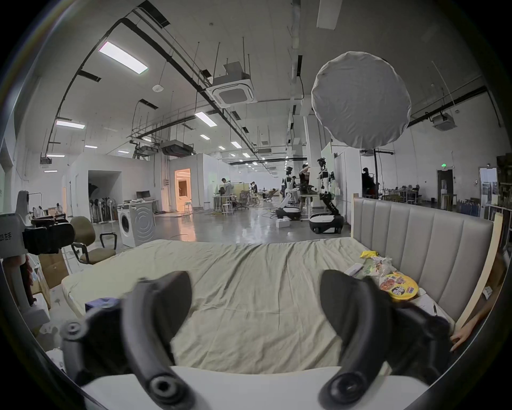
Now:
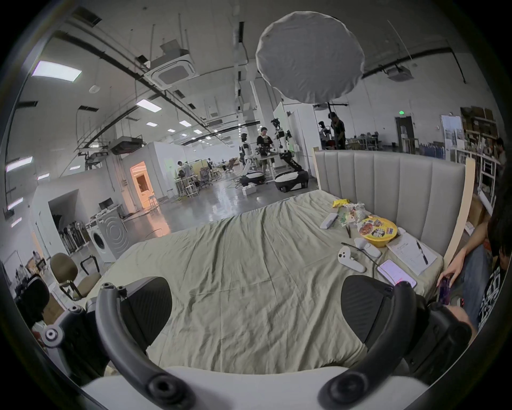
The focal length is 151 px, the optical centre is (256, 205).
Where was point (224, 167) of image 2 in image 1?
[263, 195]
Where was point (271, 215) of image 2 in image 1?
[297, 252]
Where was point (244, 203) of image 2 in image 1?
[275, 235]
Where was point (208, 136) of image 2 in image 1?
[255, 162]
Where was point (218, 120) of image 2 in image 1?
[268, 149]
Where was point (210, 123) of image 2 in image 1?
[259, 150]
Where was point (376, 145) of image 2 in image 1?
[416, 199]
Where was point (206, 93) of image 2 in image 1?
[260, 120]
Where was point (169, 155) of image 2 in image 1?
[215, 170]
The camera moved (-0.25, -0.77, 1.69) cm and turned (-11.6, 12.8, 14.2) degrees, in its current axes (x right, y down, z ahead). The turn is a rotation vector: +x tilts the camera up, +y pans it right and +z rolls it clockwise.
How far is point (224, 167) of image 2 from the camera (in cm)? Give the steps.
Match in image 1: (263, 195)
Lens distortion: small
Without the rotation = (263, 195) rotated by (11.6, -12.8, -14.2) degrees = (222, 166)
Shift in x = 222 − 224 = -2 px, too small to triangulate
Depth ≈ 684.0 cm
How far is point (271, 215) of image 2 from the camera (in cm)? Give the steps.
Match in image 1: (297, 252)
Lens distortion: small
Without the rotation = (297, 252) rotated by (11.6, -12.8, -14.2) degrees = (268, 213)
Shift in x = 268 − 271 = -3 px, too small to triangulate
Depth ≈ 106.8 cm
